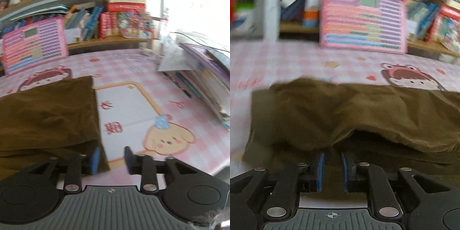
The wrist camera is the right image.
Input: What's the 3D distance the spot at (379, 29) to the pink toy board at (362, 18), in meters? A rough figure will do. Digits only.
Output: 0.07
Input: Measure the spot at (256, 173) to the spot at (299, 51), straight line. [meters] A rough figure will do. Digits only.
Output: 0.46
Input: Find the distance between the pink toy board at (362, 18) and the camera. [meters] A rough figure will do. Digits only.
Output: 0.55
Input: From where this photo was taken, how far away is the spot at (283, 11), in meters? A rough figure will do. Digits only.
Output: 0.54
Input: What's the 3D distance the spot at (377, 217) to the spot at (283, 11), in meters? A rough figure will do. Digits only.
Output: 0.65
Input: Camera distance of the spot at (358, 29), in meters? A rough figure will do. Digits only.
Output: 0.56
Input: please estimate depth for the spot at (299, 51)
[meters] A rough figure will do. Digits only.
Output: 0.49
